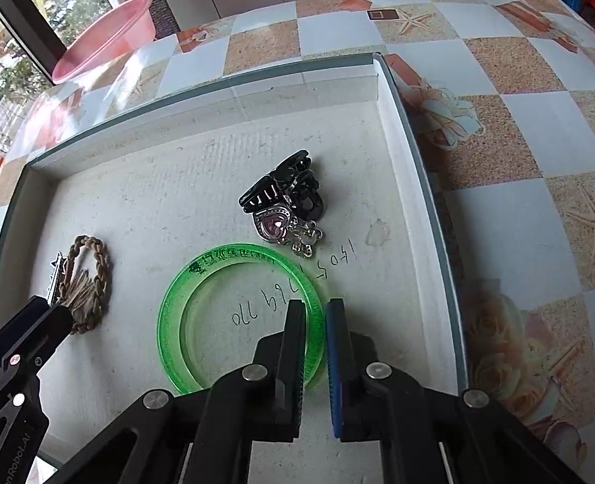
Estimate depth: the point at x=274, y=376.

Depth: 80mm.

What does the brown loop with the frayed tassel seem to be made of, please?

Braided cord or string

Given the shallow white tray seen at x=139, y=187 and the purple heart charm seen at x=277, y=226, return the one farther from the camera.

Probably the shallow white tray.

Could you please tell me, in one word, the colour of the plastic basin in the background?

Pink

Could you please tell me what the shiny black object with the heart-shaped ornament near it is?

It looks like a small black hair claw clip.

Depth to the spot seen at x=555, y=135, please.

139mm, roughly.

